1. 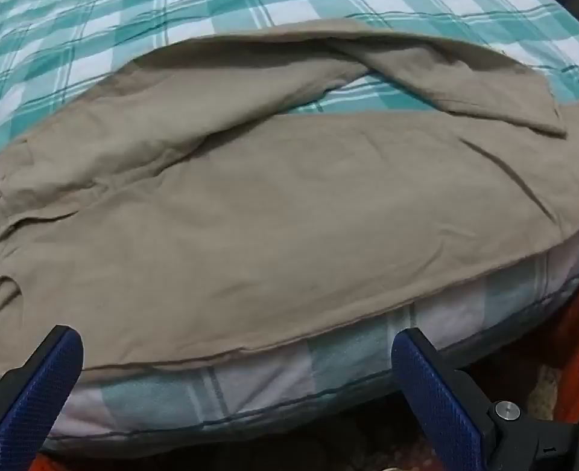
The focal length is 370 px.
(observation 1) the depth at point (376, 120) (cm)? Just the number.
39.6
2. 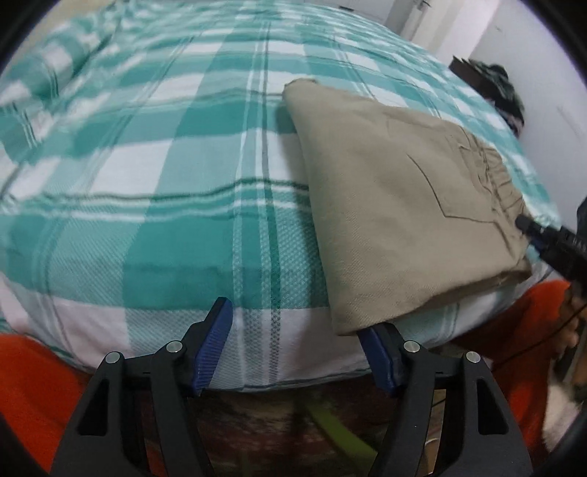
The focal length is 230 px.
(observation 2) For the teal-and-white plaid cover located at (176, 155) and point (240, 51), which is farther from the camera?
point (240, 51)
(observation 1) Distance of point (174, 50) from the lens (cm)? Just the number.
45.6
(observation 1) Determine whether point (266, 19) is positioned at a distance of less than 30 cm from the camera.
No.
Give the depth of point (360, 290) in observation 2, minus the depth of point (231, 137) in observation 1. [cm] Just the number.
-29.5
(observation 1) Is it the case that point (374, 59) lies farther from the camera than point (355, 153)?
Yes.
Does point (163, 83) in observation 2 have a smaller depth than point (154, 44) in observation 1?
Yes.
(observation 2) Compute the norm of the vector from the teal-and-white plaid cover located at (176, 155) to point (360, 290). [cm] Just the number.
19.0
